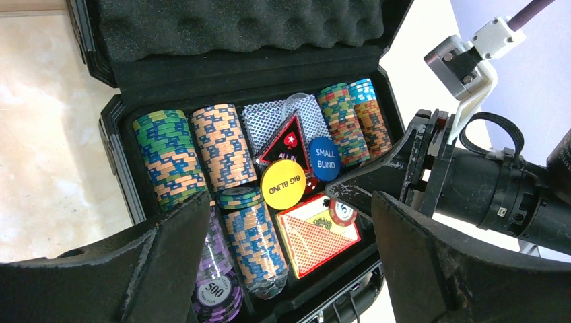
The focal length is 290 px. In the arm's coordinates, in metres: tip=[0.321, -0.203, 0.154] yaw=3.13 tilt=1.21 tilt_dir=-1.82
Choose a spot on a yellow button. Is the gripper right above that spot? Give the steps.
Yellow button: pixel (284, 175)
Going straight down, the gripper lands at: (220, 215)
Gap right in the picture ~ 0.057 m
Gap up in the picture ~ 0.040 m
Picture right, in the arm's axes = (cos(yaw), sin(yaw)) = (cos(3.13), sin(3.13)) = (-1.000, 0.012)
Picture up, in the arm's axes = (-sin(yaw), cos(yaw)) = (-0.012, -1.000)
Move = gap right * picture right + gap up * picture up = 0.057 * (-1.000, 0.012) + 0.040 * (-0.012, -1.000) = (-0.057, -0.039) m
Target = tip + move = (0.321, -0.203) + (-0.057, -0.039) = (0.264, -0.242) m
Distance to move = sqrt((-0.057)**2 + (-0.039)**2) = 0.069 m
Lined up (within 0.02 m)? 0.069 >= 0.02, so no
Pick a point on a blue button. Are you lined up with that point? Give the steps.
Blue button: pixel (324, 153)
Going straight down, the gripper lands at: (220, 215)
Gap right in the picture ~ 0.109 m
Gap up in the picture ~ 0.071 m
Picture right, in the arm's axes = (cos(yaw), sin(yaw)) = (cos(3.13), sin(3.13)) = (-1.000, 0.012)
Picture up, in the arm's axes = (-sin(yaw), cos(yaw)) = (-0.012, -1.000)
Move = gap right * picture right + gap up * picture up = 0.109 * (-1.000, 0.012) + 0.071 * (-0.012, -1.000) = (-0.110, -0.070) m
Target = tip + move = (0.321, -0.203) + (-0.110, -0.070) = (0.211, -0.273) m
Distance to move = sqrt((-0.110)**2 + (-0.070)**2) = 0.130 m
Lined up (within 0.02 m)? 0.130 >= 0.02, so no
